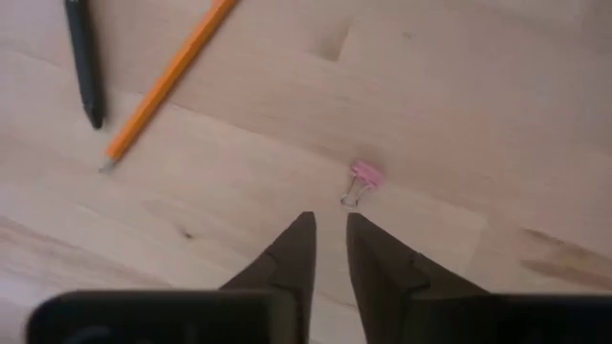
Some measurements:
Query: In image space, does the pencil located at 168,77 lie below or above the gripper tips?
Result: Above
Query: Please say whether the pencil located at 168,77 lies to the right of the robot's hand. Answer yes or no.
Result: No
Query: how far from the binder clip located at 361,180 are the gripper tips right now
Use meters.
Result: 0.05 m
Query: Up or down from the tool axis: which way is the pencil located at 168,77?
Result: Up
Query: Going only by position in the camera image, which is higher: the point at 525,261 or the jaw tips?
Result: The jaw tips
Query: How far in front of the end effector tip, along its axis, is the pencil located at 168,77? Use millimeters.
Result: 72 mm
